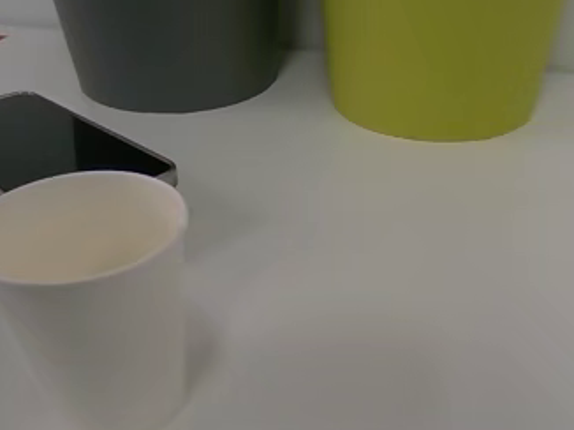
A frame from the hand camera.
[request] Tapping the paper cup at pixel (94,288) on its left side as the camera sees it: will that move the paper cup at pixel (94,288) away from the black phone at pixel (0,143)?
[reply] yes
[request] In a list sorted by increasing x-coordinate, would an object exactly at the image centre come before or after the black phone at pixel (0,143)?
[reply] after
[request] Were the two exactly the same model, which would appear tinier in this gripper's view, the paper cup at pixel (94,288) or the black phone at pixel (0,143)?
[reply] the black phone
